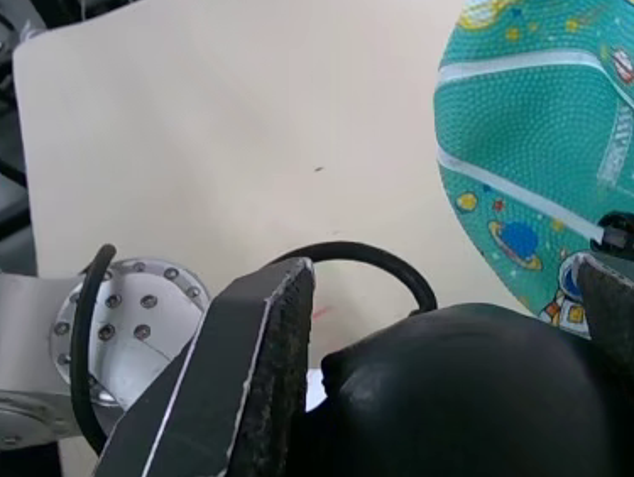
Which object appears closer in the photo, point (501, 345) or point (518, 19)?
point (501, 345)

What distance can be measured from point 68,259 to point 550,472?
0.42 metres

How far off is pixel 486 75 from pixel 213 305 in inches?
7.78

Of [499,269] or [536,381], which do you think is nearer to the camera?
[536,381]

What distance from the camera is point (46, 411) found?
25.2 cm

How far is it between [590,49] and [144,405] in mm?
199

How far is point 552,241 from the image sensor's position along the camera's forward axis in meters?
0.25

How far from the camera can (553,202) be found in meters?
0.25

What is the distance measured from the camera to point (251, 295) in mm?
82

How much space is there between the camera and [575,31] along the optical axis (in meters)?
0.21

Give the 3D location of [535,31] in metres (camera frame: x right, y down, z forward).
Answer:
(0.076, -0.073, 0.227)

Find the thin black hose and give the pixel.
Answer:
(362,257)

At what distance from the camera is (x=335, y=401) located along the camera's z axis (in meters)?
0.08

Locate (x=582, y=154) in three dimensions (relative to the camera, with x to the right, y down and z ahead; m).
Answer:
(0.098, -0.031, 0.236)

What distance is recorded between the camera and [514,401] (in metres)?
0.07

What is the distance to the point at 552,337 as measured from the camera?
0.08m

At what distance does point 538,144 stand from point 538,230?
0.113 feet
